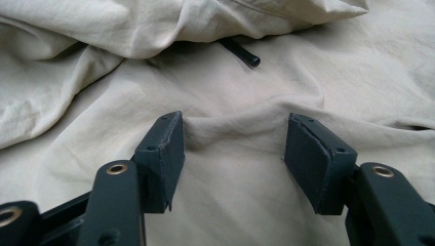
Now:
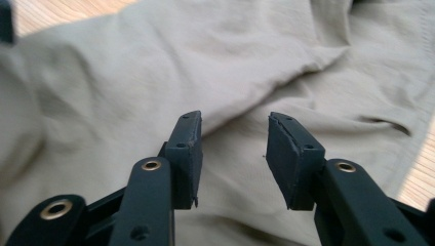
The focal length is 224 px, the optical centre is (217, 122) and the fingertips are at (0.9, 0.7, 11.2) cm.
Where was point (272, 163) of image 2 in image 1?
[294, 167]
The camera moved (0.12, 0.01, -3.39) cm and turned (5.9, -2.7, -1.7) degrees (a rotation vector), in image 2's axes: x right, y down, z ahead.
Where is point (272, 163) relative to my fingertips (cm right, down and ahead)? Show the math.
Same point in image 1: (294, 167)
Lens distortion: small
Without the rotation = (294, 167) rotated by (-5.9, 2.7, 1.7) degrees = (307, 195)
Shift in x = 307 - 272 = 35 px
Pixels from centre = 307 - 217 = 90 px
Depth = (focal length * move right - pixels from centre * move ahead) / shift = (224 * 0.12 - 90 * (-3.39)) / 35 = (26.88 - (-305.1)) / 35 = 331.98 / 35 = 9.5 cm
Right of the camera = (x - centre x) * depth / focal length = (272 - 217) * 9.5 / 224 = 2.3 cm
Down from the camera = (y - centre y) * depth / focal length = (163 - 122) * 9.5 / 224 = 1.7 cm
Offset = (right, down, depth) - fingertips = (2.3, 1.7, 9.5) - (0.9, 0.7, 11.2) = (1.4, 1.0, -1.7) cm
Is that point where the fingertips would close? yes
